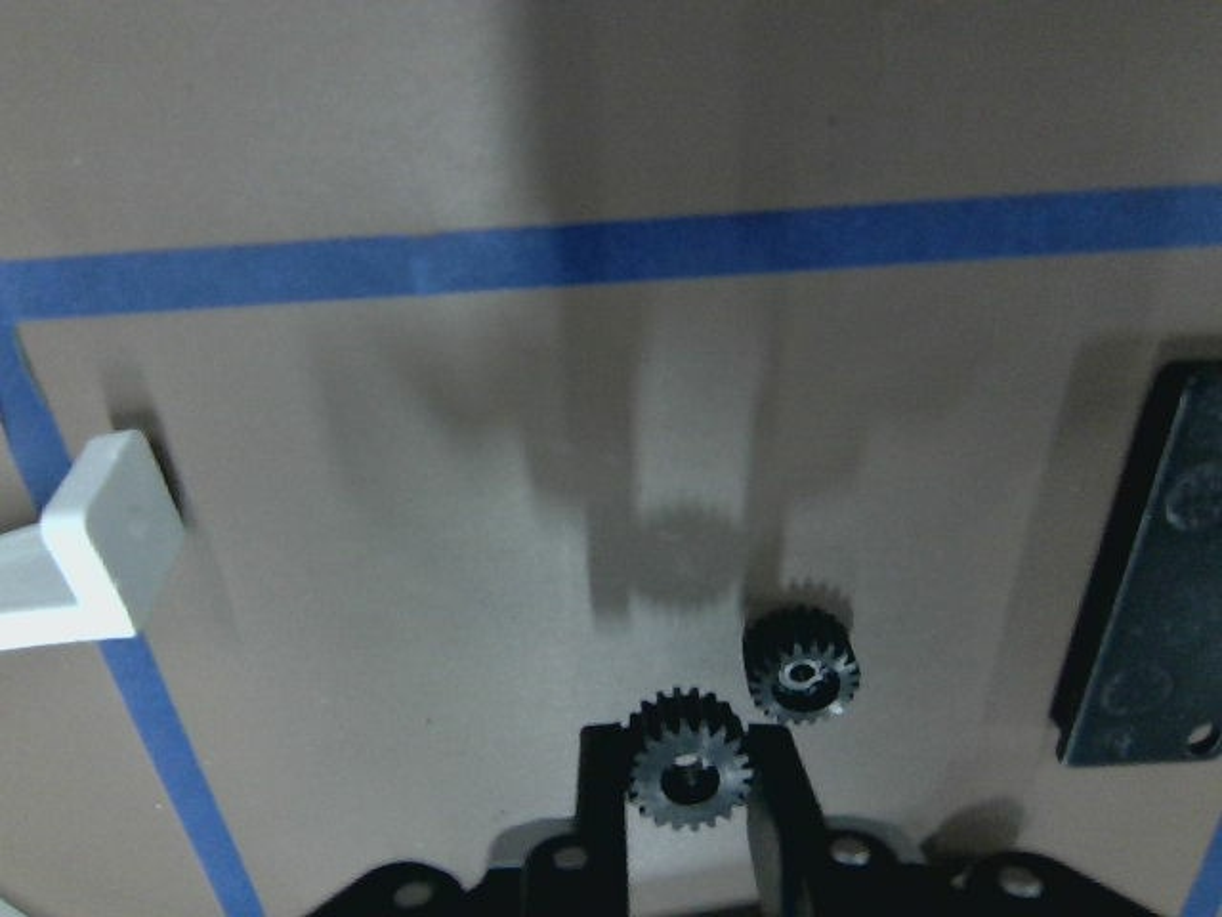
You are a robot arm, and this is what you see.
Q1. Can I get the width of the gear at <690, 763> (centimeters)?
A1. 1.8 centimeters

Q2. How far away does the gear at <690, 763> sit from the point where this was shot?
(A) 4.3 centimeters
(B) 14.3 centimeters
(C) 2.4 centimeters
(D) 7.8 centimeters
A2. B

